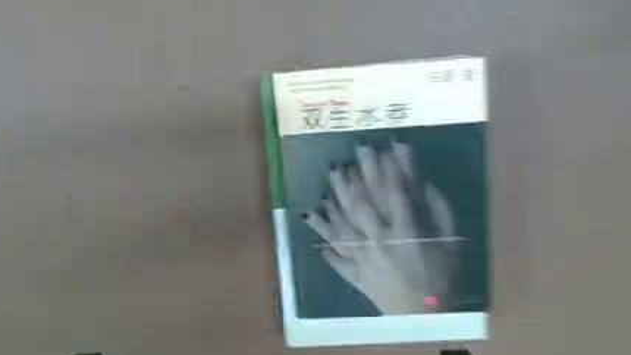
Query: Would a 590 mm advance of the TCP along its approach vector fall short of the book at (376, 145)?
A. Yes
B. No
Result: B
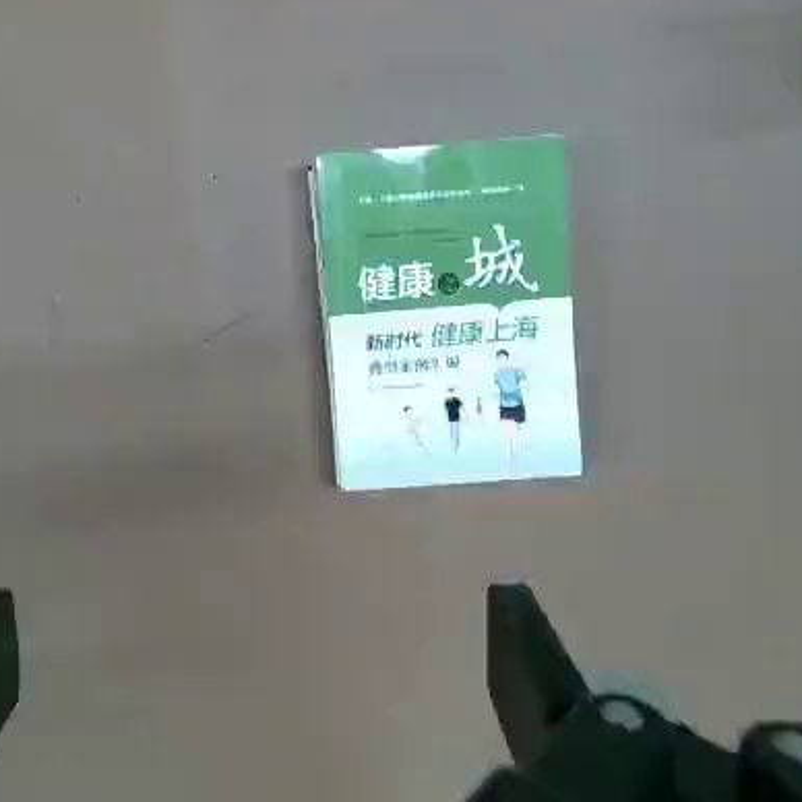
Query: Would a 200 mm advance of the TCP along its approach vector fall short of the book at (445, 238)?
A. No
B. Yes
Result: B
